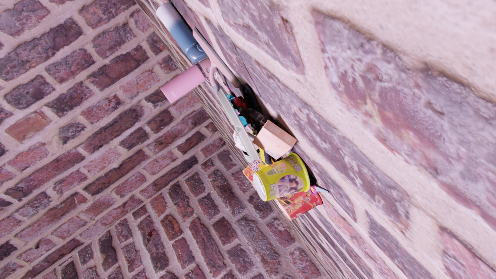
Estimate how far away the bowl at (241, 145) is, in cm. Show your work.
Opposite edges: (235, 146), (258, 146)
Real size across the line of sight ~ 8.0 cm
Size in the image = 258 - 235 = 23 px
Focal length ~ 360 px
Distance = focal length * real size / size in the image = 360 * 8.0 / 23 = 125.2 cm
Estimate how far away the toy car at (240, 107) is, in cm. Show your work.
Opposite edges: (235, 96), (253, 130)
Real size across the line of sight ~ 11.8 cm
Size in the image = sqrt((253 - 235)**2 + (130 - 96)**2) = 38 px
Distance = focal length * real size / size in the image = 360 * 11.8 / 38 = 111.8 cm
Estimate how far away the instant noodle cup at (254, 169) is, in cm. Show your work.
Opposite edges: (265, 153), (246, 178)
Real size across the line of sight ~ 11.2 cm
Size in the image = sqrt((265 - 246)**2 + (178 - 153)**2) = 31 px
Distance = focal length * real size / size in the image = 360 * 11.2 / 31 = 130.1 cm
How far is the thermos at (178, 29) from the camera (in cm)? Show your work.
Opposite edges: (161, 5), (201, 60)
Real size across the line of sight ~ 22.9 cm
Size in the image = sqrt((201 - 161)**2 + (60 - 5)**2) = 68 px
Distance = focal length * real size / size in the image = 360 * 22.9 / 68 = 121.2 cm
